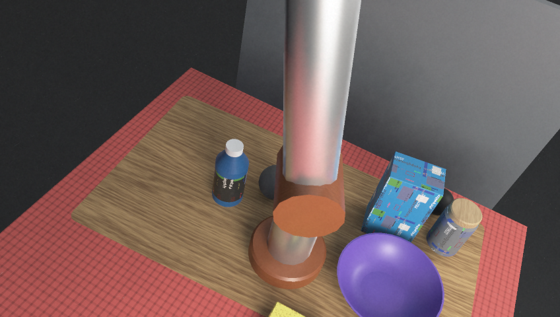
camera-to-bowl @ <389, 278> distance (centimetres): 85.2
the spot at pixel <399, 313> vs the spot at pixel <149, 1> farther: spot at pixel <149, 1>
the bottle @ <230, 174> distance from lens (centimetres): 83.0
straight-line distance the bowl @ <389, 278> to the bottle @ <230, 174> (centimetres): 33.3
nearer to lens (the spot at pixel <319, 178> / the jar @ <454, 227>): spot at pixel <319, 178>
